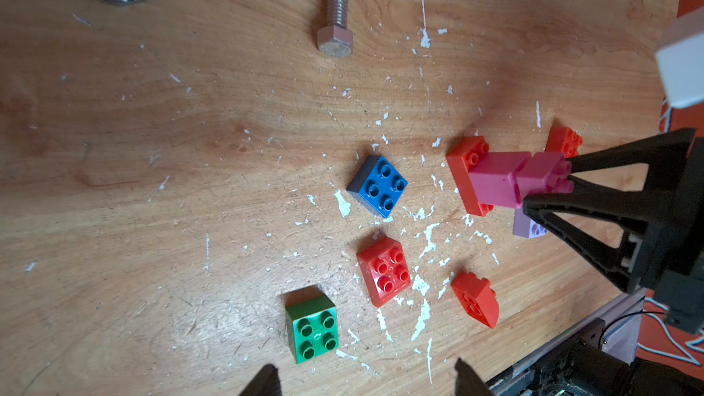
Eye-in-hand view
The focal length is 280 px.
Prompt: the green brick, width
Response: Around 3.4 centimeters across.

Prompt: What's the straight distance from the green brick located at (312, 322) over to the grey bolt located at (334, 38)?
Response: My estimate is 16.9 centimeters.

